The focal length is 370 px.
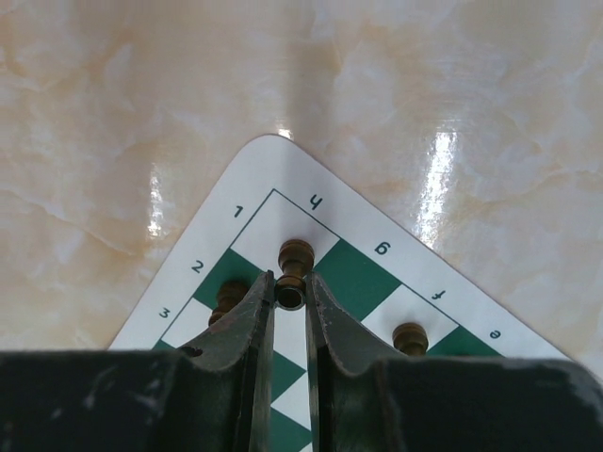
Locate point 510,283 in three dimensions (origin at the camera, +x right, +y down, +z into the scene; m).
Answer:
(0.096, 0.025, 0.168)

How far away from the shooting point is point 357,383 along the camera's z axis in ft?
0.14

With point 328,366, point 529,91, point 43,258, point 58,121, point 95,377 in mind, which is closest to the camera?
point 95,377

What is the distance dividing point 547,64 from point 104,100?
0.17 metres

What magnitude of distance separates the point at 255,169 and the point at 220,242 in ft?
0.13

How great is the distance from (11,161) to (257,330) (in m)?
0.16

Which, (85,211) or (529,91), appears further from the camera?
(85,211)

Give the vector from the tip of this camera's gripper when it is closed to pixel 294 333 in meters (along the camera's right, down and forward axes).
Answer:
(0.000, 0.034, 0.043)

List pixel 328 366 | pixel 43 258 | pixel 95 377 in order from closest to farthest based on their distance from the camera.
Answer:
pixel 95 377 < pixel 328 366 < pixel 43 258

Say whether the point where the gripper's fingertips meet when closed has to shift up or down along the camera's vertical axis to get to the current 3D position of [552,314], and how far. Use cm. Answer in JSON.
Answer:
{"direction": "down", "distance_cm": 2.1}

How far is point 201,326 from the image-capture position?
0.20 meters

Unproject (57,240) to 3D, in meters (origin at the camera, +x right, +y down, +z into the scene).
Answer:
(-0.124, 0.006, 0.185)

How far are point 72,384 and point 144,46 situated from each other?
147 mm

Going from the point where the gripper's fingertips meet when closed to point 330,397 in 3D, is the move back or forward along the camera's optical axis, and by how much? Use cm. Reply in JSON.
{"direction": "back", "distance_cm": 9.2}

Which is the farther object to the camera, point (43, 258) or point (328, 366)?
point (43, 258)

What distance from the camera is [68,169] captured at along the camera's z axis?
169 millimetres

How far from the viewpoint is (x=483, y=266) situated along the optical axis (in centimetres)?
16.6

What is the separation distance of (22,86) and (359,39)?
0.14m

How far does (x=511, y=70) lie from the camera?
0.438 feet

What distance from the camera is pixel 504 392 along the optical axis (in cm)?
3.2

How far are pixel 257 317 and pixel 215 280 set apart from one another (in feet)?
0.31

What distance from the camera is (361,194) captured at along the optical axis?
15.9 centimetres

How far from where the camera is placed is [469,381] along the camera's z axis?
1.28 inches

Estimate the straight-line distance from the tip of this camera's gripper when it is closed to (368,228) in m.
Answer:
0.04

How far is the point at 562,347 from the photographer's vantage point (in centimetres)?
18.0

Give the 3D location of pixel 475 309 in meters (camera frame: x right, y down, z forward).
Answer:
(0.083, 0.038, 0.175)

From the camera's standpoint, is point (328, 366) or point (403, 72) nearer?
point (328, 366)
